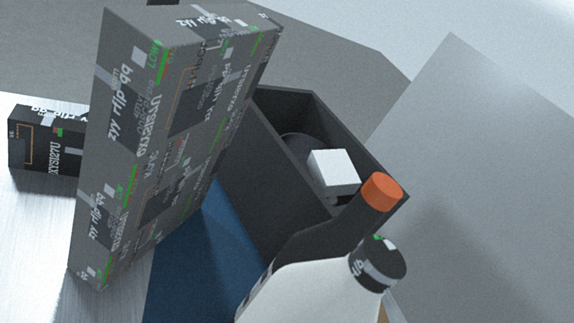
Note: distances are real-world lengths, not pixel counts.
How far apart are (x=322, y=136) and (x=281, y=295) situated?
0.49m

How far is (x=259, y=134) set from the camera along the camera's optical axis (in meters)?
0.54

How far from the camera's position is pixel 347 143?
0.64 metres

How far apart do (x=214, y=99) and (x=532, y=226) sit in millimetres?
656

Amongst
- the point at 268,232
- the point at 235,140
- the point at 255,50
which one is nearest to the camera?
the point at 255,50

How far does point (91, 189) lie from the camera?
325 millimetres

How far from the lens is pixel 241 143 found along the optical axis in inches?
22.62

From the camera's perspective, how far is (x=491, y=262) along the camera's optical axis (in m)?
0.71

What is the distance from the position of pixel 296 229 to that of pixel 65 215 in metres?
0.31

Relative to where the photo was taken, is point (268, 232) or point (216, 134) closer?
point (216, 134)

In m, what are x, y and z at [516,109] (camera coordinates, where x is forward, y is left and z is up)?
(0.697, -0.471, 0.106)

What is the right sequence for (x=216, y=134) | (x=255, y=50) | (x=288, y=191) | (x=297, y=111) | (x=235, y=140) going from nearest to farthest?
(x=255, y=50) → (x=216, y=134) → (x=288, y=191) → (x=235, y=140) → (x=297, y=111)

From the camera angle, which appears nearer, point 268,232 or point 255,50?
point 255,50

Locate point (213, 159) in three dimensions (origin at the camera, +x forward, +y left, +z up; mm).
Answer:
(470, 102, 2)

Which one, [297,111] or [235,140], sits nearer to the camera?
[235,140]

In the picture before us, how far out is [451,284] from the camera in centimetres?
77.8

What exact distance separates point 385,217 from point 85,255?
444mm

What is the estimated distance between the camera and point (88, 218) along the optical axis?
0.35m

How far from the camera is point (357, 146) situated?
62.4 centimetres

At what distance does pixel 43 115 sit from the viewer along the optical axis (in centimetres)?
45.3

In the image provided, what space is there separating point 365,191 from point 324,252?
2.81 inches

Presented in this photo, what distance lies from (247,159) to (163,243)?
7.20 inches

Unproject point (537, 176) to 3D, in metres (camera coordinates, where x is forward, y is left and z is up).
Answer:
(0.656, -0.484, -0.029)
